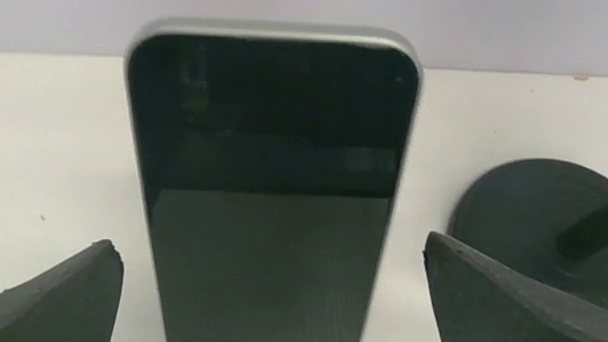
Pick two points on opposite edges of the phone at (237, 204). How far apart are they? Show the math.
Real size ≈ 6.8 cm
Opposite edges: (143, 200), (389, 211)
Size in the image = √((389 − 143)² + (211 − 200)²) = 246 px
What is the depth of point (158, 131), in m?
0.13
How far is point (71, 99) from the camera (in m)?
0.32
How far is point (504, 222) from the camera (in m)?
0.27
